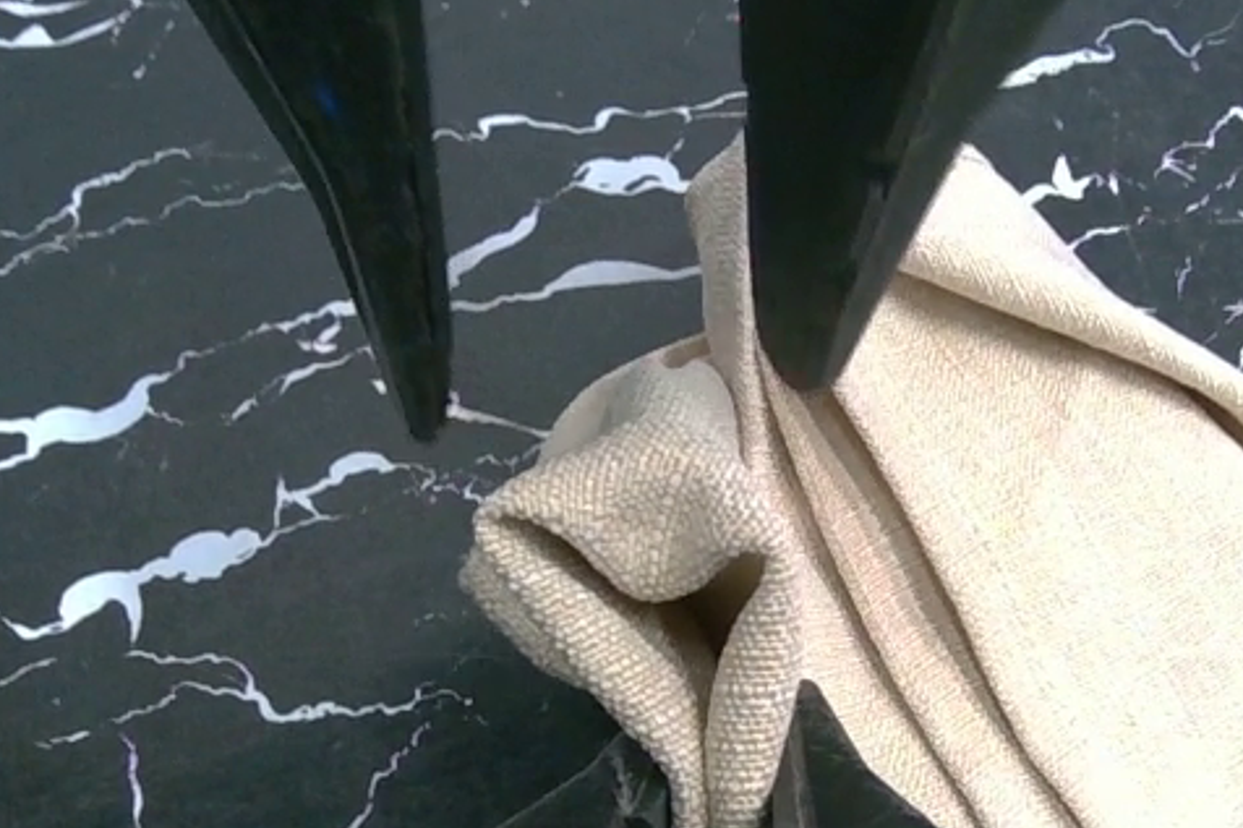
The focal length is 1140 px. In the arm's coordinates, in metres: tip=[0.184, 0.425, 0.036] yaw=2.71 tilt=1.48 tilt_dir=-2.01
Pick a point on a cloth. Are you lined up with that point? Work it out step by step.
Cloth: pixel (1011, 539)
Where the gripper would land if lowered vertically: (717, 765)
Gap right in the image: about 0.043 m
Gap up in the image: about 0.033 m
Image right, in the arm's axes = (cos(yaw), sin(yaw)) = (cos(2.71), sin(2.71)) = (-0.908, 0.418)
Image up, in the arm's axes = (-sin(yaw), cos(yaw)) = (-0.418, -0.908)
Move = gap right * image right + gap up * image up = 0.043 * (-0.908, 0.418) + 0.033 * (-0.418, -0.908) = (-0.053, -0.012) m
New position = tip + move = (0.184, 0.425) + (-0.053, -0.012) = (0.131, 0.413) m
Length of the move = sqrt((-0.053)^2 + (-0.012)^2) = 0.054 m
Lined up (within 0.02 m)? 0.054 >= 0.02, so no
